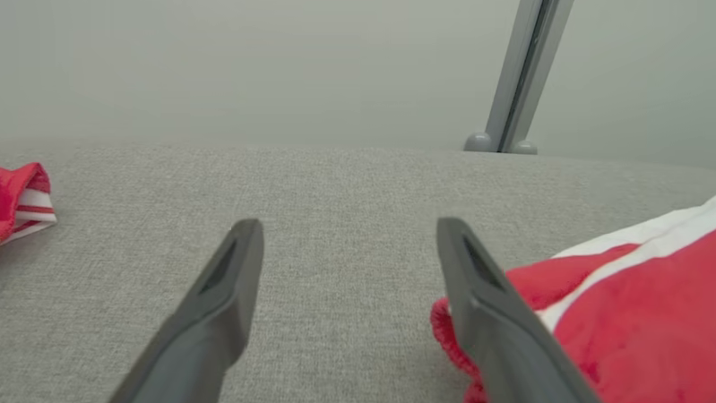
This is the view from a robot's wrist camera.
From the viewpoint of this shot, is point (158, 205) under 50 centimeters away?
Yep
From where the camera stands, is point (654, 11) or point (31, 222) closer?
Point (31, 222)
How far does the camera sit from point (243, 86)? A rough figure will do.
~64 centimeters
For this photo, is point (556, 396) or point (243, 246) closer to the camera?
Point (556, 396)
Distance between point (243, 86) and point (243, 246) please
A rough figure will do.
~59 centimeters
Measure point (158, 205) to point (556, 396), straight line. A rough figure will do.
~25 centimeters
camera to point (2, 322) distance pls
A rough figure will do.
~19 centimeters
